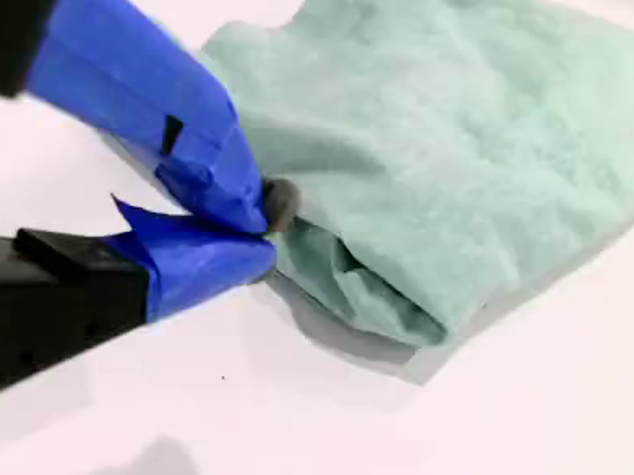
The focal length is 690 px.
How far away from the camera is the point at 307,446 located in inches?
6.03

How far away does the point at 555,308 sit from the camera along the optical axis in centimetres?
19.3

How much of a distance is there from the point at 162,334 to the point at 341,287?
46 millimetres

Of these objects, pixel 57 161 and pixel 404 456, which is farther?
pixel 57 161

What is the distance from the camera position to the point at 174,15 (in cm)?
29.5

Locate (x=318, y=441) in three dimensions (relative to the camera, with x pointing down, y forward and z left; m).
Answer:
(0.051, 0.154, 0.000)

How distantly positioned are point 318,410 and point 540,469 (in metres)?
0.052

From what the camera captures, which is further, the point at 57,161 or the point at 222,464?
the point at 57,161

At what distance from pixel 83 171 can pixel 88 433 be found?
9.5 centimetres

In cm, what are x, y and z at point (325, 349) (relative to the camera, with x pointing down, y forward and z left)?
(3.1, 17.4, -0.2)

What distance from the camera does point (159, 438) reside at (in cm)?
15.1

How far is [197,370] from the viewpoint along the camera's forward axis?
0.541ft

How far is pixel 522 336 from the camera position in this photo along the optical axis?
0.184m

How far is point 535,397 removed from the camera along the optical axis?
0.557ft

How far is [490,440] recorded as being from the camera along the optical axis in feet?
0.523

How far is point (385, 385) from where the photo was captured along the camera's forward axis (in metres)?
0.168

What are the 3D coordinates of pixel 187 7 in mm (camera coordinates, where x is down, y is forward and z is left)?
(-106, 302, 54)

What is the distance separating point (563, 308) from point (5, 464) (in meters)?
0.144

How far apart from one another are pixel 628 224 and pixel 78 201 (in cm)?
16.9
